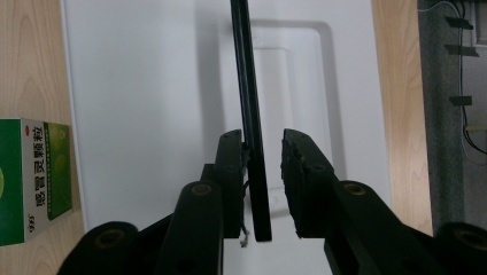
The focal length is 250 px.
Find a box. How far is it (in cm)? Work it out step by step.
Location: (36, 201)
Edges: (36, 120), (36, 234)
Apparent span = 234 − 120 = 114 px
Real span ≈ 8.3 cm
Distance from the camera = focal length × real span ÷ apparent span = 250 × 8.3 ÷ 114 = 18.2 cm
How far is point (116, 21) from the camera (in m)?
0.13
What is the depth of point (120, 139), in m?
0.13
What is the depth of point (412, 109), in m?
0.34
